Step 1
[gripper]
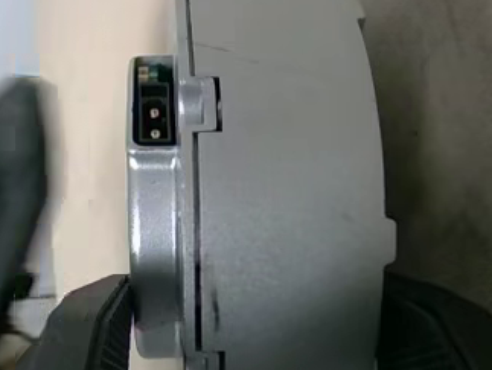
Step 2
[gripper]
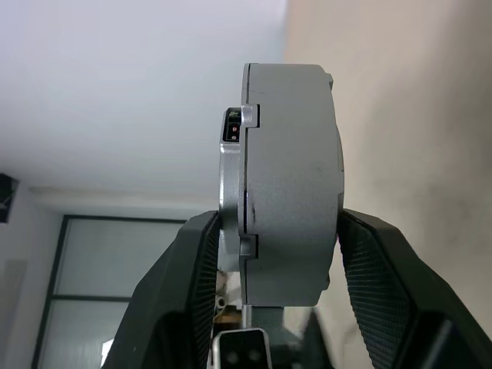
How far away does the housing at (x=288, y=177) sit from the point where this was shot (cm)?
9.0
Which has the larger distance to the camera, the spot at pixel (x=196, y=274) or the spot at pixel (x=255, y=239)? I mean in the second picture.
spot at pixel (x=255, y=239)
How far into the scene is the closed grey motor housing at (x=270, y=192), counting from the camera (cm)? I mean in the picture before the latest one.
8.1
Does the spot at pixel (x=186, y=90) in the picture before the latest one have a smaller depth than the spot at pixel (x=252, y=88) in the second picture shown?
Yes.
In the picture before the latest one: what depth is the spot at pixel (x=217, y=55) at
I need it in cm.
8.9
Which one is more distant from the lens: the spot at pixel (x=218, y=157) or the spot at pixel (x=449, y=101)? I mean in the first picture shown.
spot at pixel (x=449, y=101)
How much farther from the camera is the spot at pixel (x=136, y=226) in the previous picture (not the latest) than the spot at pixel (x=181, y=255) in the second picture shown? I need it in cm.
2.1
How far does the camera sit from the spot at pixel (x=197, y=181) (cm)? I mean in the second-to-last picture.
8.1
